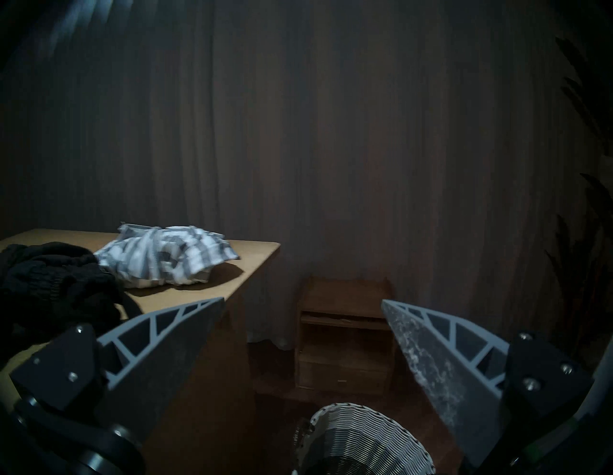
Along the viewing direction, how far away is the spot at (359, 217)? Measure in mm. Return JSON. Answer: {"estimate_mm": 1047}
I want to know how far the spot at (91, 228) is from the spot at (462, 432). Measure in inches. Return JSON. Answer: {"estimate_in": 73.5}
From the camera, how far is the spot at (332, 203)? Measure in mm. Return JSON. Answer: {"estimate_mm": 1051}
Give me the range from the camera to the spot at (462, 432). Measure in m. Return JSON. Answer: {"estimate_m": 0.053}
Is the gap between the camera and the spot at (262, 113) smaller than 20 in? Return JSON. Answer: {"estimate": false}
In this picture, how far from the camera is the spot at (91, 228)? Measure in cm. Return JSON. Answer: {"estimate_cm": 129.3}
